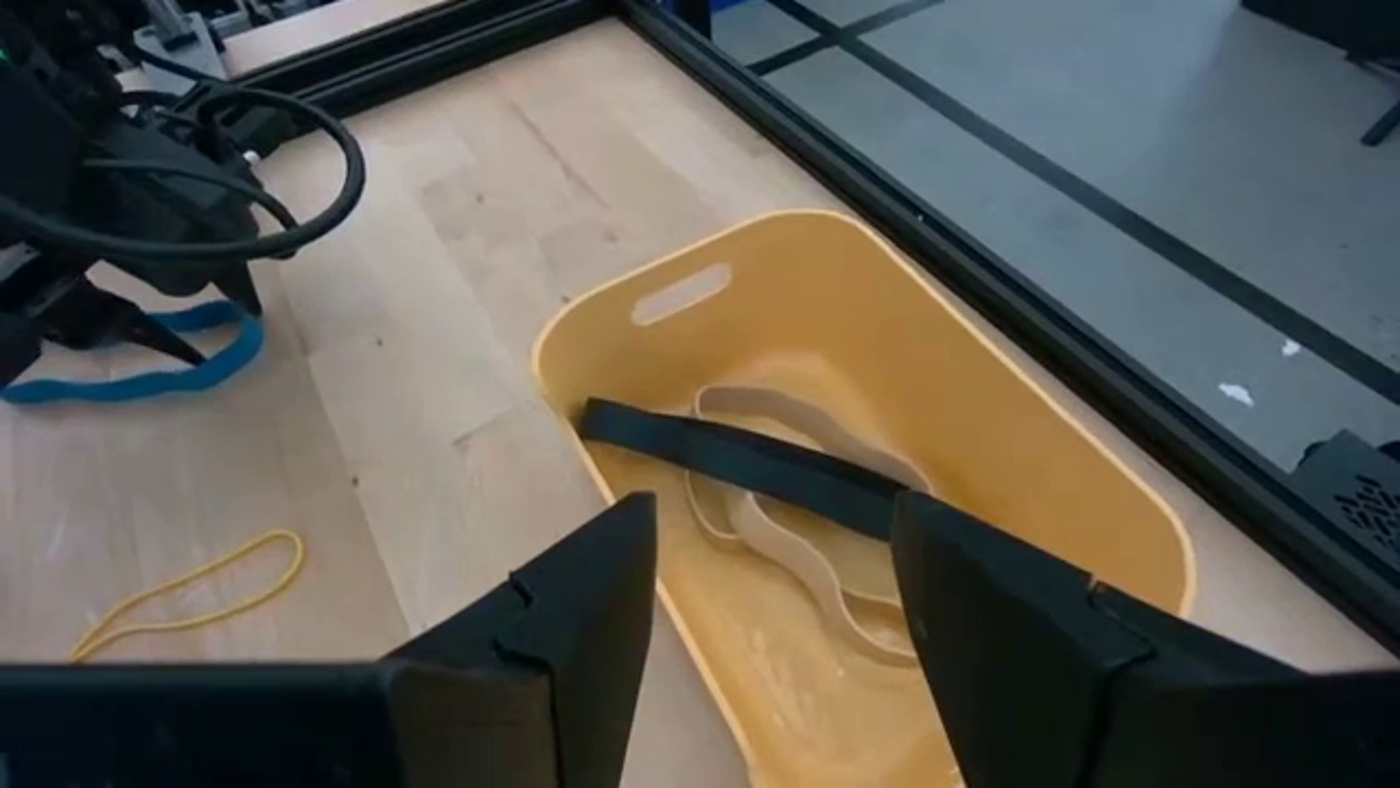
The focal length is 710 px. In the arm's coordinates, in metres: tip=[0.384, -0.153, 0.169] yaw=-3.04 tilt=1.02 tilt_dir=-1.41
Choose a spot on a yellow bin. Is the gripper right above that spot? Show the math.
Yellow bin: pixel (790, 307)
Spot straight below the gripper: (783, 753)
Gap right in the picture ≈ 0.014 m
Gap up in the picture ≈ 0.175 m
Picture right, in the arm's axes = (cos(yaw), sin(yaw)) = (cos(-3.04), sin(-3.04)) = (-0.995, -0.101)
Picture up, in the arm's axes = (-sin(yaw), cos(yaw)) = (0.101, -0.995)
Move = gap right × picture right + gap up × picture up = 0.014 × (-0.995, -0.101) + 0.175 × (0.101, -0.995) = (0.004, -0.176) m
Goal = tip + move = (0.384, -0.153) + (0.004, -0.176) = (0.388, -0.329) m
Length of the move = √(0.004² + (-0.176)²) = 0.176 m
Lined up (within 0.02 m)? 0.176 ≥ 0.02, so no
